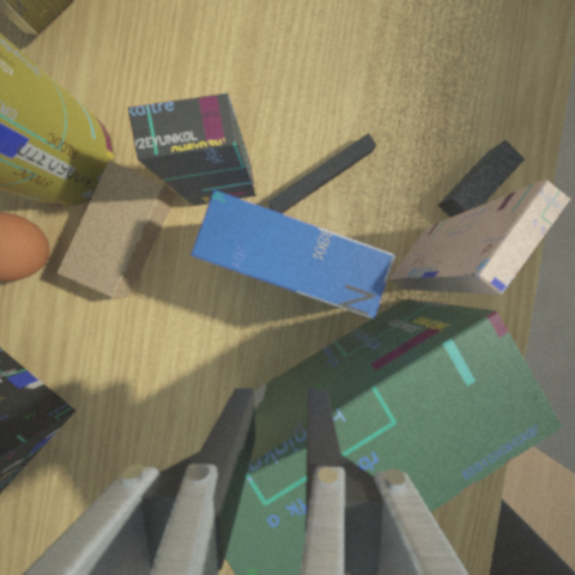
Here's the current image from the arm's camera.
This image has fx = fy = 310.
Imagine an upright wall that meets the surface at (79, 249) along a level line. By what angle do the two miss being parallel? 90 deg
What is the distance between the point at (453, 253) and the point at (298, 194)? 0.10 m
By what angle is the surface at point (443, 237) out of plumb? 0 deg
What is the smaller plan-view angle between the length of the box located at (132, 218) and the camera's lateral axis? 66 deg
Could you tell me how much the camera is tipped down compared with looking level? 89 deg
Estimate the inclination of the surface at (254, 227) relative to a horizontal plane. 0 deg
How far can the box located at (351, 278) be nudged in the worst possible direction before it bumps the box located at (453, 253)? 0.02 m
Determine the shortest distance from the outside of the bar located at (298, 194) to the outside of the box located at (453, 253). 0.06 m
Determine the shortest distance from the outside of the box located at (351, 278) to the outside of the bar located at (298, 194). 0.01 m
